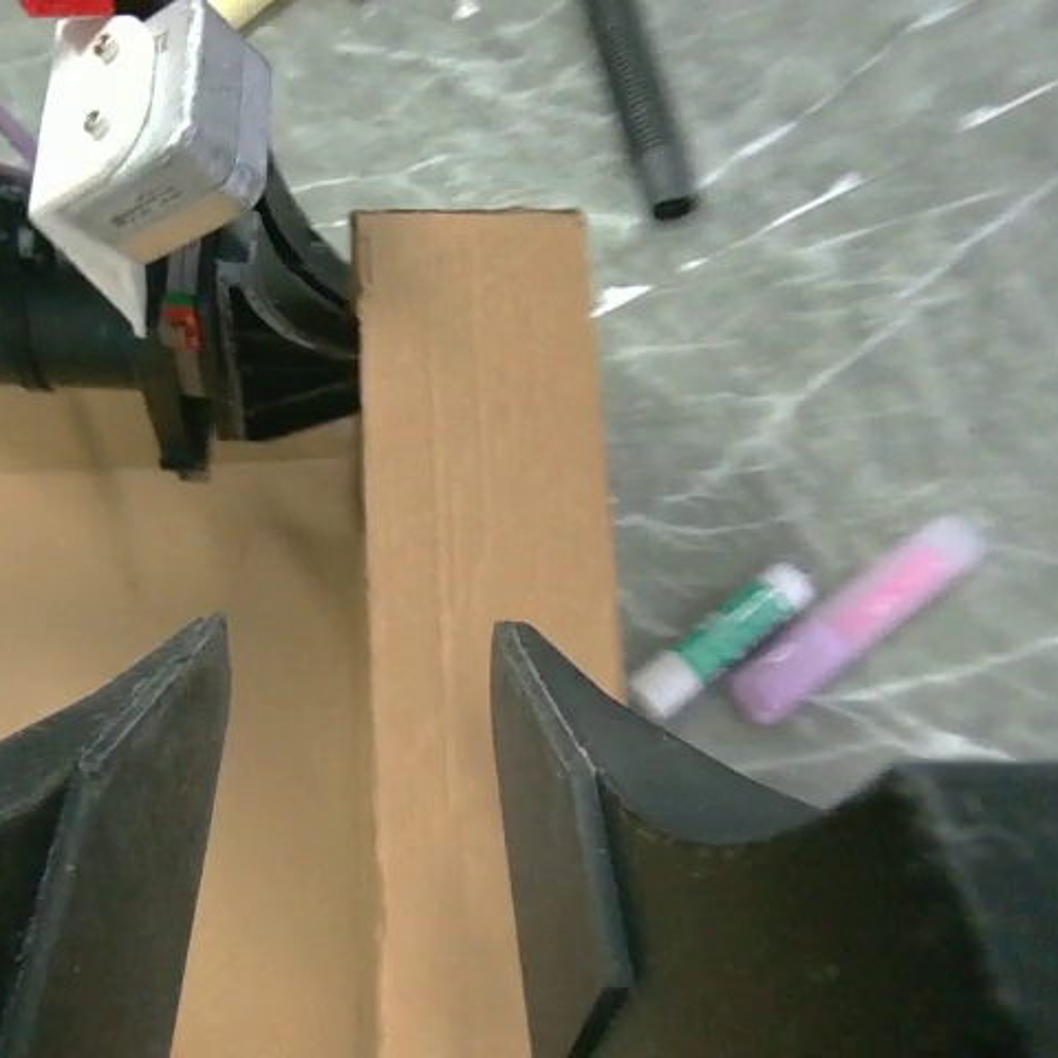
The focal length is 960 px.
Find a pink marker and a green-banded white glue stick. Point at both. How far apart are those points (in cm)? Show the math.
Pink marker: at (909, 578), depth ≈ 38.5 cm
Green-banded white glue stick: at (671, 682), depth ≈ 37.6 cm
Offset in the image plane ≈ 10.7 cm
Depth offset = 38.5 - 37.6 = 0.9 cm
Total distance = √(offset in the image plane² + depth offset²) = √(10.7² + 0.9²) = 10.7 cm
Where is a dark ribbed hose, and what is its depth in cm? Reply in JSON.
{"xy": [644, 104], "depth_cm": 44.0}
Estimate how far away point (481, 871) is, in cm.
20.8
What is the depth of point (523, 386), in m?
0.237
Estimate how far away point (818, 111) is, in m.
0.454
